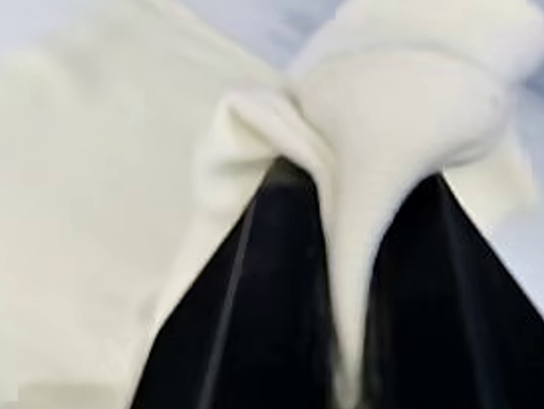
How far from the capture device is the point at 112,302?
0.245 metres

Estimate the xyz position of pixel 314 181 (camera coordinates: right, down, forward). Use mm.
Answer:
(5, -3, 71)

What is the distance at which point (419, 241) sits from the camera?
2.46 inches

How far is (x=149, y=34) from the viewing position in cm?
33.5

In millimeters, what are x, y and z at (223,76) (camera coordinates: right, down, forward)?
(-26, -71, 338)

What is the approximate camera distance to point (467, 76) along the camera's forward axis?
7.9 centimetres

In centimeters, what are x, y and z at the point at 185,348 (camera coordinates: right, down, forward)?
(-0.8, 1.4, 6.3)

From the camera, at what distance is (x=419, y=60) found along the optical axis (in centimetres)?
8.3

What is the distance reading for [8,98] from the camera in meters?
0.278

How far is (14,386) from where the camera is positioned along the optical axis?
0.714 ft

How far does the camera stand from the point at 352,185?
0.226 feet

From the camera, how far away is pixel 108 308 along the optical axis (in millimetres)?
243
